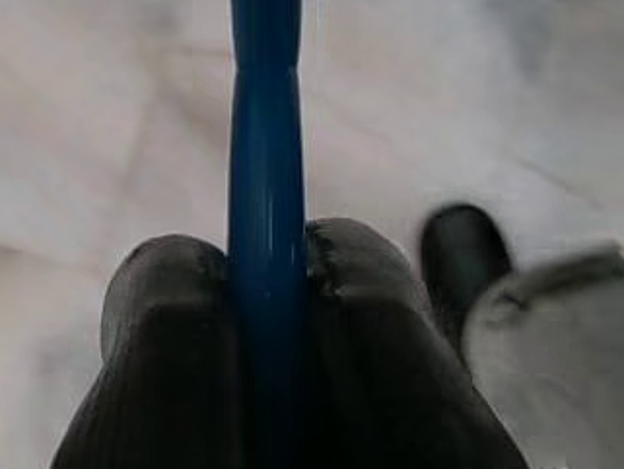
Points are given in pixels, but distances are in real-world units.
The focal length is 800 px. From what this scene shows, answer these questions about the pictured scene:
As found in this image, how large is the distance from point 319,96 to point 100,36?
0.608 feet

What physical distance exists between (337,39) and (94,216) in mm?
242

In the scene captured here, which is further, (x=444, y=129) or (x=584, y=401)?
(x=444, y=129)

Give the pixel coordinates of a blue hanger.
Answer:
[261,4]

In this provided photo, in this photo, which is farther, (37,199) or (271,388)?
(37,199)

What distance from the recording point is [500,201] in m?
0.628

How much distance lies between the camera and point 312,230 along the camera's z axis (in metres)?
0.095

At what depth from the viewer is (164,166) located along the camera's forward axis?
63.0cm

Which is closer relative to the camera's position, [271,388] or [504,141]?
[271,388]

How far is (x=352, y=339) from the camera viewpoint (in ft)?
0.238

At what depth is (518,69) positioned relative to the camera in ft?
2.032

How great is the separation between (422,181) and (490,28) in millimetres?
126

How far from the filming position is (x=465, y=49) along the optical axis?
619 mm

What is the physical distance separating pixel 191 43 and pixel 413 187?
0.686ft

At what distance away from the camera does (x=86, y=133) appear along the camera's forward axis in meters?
0.628

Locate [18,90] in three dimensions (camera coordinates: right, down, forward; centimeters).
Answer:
(-24.4, -12.0, 62.7)

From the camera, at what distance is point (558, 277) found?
326 millimetres

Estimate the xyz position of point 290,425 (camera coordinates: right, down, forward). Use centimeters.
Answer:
(-0.2, 1.8, 7.4)
